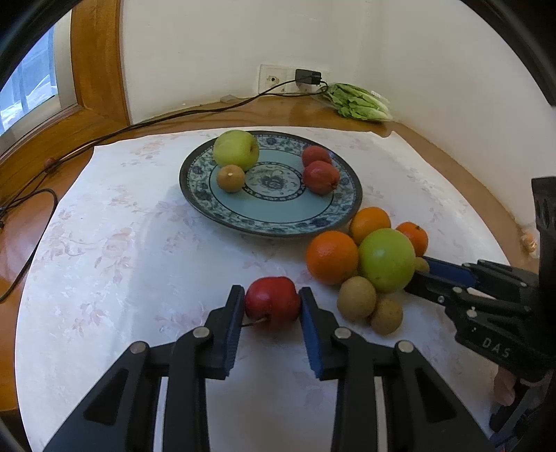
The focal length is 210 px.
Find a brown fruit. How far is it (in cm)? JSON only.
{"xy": [230, 178], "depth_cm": 17.0}
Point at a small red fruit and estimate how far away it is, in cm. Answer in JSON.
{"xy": [273, 303], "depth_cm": 10.2}
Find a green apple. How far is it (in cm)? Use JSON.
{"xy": [236, 150], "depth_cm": 17.7}
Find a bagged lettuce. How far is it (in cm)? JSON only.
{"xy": [360, 103], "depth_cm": 42.1}
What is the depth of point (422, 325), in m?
0.124
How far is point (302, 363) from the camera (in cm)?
10.7
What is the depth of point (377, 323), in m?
0.110
